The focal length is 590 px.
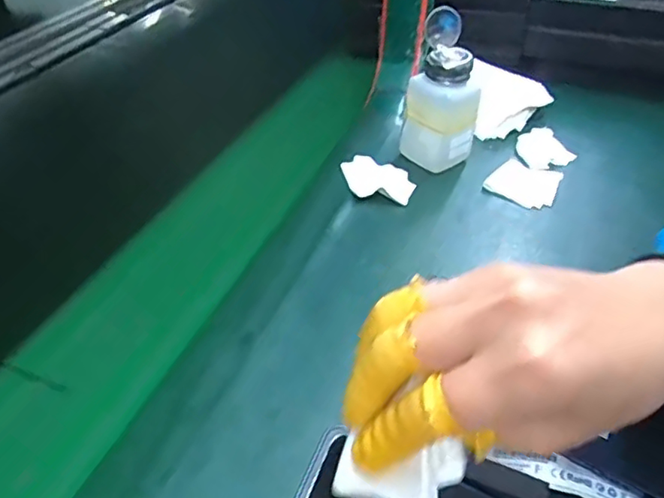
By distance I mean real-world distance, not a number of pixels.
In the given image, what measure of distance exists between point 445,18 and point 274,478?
0.38m

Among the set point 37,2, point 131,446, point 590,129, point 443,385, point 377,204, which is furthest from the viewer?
point 37,2

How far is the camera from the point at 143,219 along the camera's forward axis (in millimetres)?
830

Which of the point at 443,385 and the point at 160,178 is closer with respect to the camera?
the point at 443,385

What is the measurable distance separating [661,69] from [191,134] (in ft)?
1.91

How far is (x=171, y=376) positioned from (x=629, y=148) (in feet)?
1.58

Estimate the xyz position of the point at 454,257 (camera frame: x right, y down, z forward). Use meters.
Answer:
(0.097, 0.007, 0.468)

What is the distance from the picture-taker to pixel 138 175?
2.682 ft

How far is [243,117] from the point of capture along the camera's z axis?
0.82 m

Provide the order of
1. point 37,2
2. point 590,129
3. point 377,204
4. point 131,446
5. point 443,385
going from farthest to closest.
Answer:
point 37,2 > point 590,129 > point 377,204 > point 131,446 > point 443,385

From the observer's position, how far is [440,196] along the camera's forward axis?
1.717 ft

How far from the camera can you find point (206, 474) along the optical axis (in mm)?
319

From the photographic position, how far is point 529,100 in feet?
2.13

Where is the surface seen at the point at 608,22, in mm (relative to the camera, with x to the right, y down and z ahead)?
(304, -250, 648)

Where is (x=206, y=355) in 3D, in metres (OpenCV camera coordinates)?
(-0.082, 0.070, 0.383)

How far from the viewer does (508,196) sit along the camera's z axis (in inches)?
20.43

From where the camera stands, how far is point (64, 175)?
30.63 inches

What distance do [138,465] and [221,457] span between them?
0.147ft

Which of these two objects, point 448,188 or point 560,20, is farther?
point 560,20

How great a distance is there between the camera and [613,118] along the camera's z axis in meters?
0.62

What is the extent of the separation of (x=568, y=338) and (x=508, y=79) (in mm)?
520

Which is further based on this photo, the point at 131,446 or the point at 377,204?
the point at 377,204

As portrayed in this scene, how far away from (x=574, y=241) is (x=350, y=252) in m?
0.19
